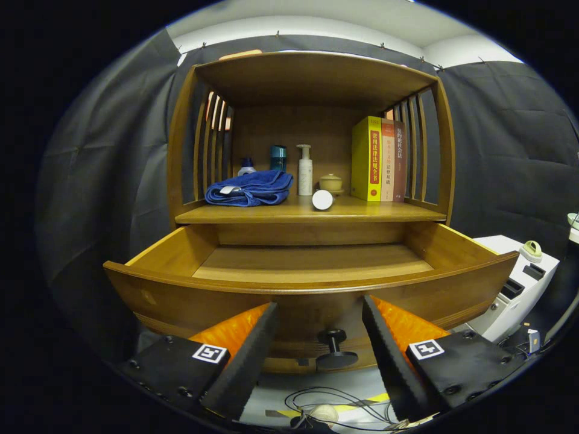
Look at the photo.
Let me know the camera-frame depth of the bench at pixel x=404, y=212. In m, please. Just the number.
0.351
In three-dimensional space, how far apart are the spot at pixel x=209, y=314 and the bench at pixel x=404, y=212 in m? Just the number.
0.384
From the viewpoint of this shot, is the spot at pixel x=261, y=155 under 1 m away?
yep
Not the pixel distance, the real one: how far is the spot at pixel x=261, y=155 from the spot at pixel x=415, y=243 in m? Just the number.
0.560
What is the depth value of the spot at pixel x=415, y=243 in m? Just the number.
0.409
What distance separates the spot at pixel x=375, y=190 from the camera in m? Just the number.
0.494
